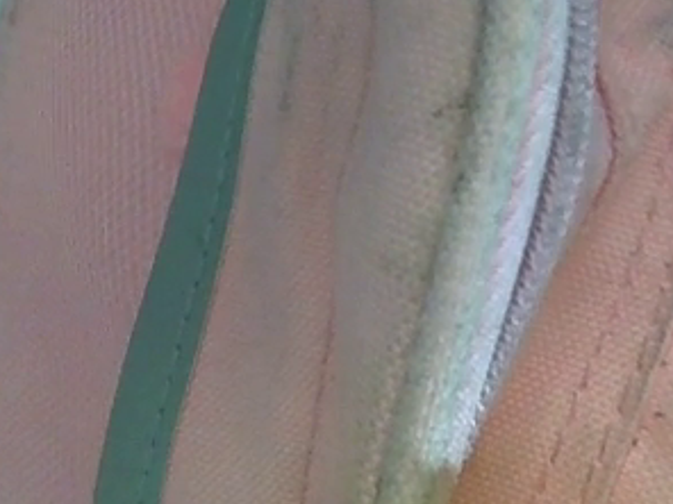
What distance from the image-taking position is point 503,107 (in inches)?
2.97

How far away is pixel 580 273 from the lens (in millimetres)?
90

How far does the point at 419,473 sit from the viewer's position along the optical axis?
0.236ft

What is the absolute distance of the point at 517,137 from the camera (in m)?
0.075

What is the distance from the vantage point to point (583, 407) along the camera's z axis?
0.287ft

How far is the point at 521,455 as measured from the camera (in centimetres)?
8.7

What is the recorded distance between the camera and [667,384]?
0.286 feet

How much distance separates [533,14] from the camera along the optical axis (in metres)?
0.076
